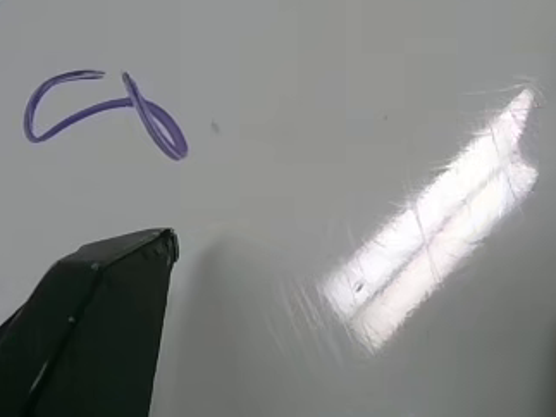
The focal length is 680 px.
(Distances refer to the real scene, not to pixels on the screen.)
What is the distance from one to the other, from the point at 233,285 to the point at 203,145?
0.030m

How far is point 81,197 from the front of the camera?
135mm

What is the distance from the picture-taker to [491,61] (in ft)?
0.459

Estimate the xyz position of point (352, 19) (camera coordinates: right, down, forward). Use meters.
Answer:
(0.017, -0.042, 0.148)

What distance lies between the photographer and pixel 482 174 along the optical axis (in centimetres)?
12.8

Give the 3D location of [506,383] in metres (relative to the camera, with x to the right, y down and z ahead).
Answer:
(0.038, 0.029, 0.110)

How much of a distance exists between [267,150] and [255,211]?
0.52 inches

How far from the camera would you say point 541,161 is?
127 mm

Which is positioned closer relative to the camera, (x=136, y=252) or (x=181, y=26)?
(x=136, y=252)

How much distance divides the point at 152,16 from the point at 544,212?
9.4cm

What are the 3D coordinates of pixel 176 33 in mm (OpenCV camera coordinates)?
(-22, -38, 149)

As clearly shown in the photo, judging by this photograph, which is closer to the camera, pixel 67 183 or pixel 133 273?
pixel 133 273

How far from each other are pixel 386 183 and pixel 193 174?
38 millimetres

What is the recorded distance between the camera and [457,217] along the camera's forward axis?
0.407 feet

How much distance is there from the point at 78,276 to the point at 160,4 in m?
0.092

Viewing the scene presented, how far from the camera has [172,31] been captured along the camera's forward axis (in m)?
0.149

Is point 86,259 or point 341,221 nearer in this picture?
point 86,259

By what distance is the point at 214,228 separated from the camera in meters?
0.130

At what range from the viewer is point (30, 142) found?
0.465 ft

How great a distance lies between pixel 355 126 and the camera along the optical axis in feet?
0.445

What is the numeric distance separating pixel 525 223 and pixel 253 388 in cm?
5.7
